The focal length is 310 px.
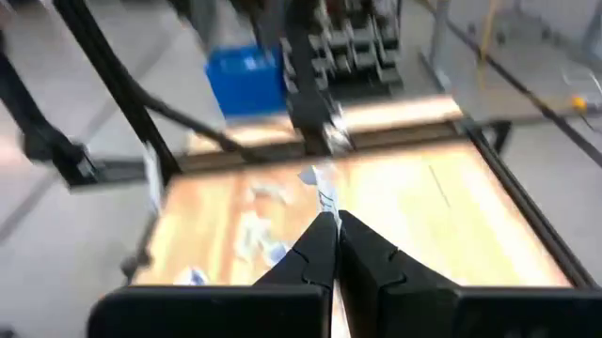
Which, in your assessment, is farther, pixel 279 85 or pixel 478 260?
pixel 279 85

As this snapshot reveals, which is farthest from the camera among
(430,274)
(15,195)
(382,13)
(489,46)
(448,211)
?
(489,46)

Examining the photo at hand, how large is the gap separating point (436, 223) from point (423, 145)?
22.4 centimetres

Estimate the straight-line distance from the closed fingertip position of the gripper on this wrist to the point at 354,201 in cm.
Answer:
52.5

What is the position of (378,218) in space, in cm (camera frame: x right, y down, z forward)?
(14.7, 9.1, 58.6)

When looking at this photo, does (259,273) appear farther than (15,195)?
No

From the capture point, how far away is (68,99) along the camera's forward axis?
121.29 inches

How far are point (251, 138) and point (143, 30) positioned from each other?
14.806 feet

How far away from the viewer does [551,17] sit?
2.927m

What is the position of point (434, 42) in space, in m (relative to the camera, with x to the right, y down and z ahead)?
(1.057, -1.029, 2.425)

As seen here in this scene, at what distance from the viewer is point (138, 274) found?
22.44 inches

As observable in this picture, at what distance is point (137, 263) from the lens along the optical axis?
0.583 m

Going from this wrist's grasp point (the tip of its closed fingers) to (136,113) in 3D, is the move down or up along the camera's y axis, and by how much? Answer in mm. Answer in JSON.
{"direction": "up", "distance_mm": 137}

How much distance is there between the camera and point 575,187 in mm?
1543

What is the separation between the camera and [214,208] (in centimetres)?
66.3

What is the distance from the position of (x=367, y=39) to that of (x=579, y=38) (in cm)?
196.4

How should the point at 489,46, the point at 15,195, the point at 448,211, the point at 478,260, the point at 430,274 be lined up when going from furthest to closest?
the point at 489,46 → the point at 15,195 → the point at 448,211 → the point at 478,260 → the point at 430,274

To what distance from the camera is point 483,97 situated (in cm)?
221.5

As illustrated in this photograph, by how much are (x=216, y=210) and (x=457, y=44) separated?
3071 millimetres

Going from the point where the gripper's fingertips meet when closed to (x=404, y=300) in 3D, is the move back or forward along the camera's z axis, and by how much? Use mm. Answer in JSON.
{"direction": "back", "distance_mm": 60}

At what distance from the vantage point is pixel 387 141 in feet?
2.374

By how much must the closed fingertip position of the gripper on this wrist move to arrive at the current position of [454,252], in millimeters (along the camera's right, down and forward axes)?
(248, 119, 404)

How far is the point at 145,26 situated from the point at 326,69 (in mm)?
3593

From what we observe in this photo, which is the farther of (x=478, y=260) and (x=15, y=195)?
(x=15, y=195)

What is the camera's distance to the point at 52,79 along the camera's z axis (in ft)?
11.475

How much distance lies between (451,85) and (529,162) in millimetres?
919

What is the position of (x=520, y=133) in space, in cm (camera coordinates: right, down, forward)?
(136.2, -23.2, 188.2)
